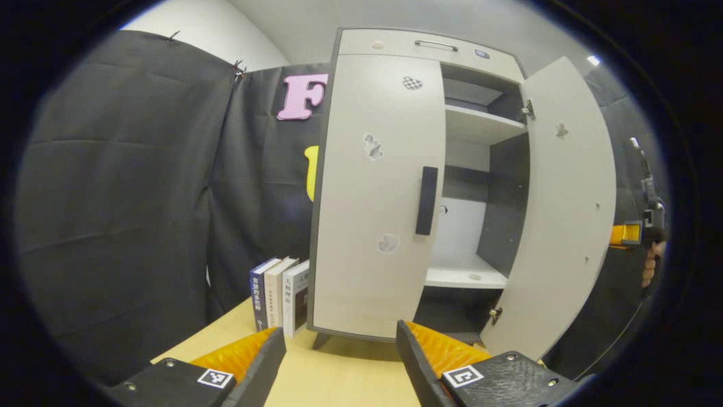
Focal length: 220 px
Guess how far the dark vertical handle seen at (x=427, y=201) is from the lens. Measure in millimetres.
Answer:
447 mm
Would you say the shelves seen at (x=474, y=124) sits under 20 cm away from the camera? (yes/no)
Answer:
no
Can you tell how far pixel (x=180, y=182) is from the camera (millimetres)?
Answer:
784 mm
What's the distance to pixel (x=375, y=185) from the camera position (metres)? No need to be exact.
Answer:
0.49 m
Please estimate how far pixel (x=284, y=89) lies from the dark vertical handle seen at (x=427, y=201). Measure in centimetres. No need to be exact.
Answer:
109 cm
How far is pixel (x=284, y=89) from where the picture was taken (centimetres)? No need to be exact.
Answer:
103 cm
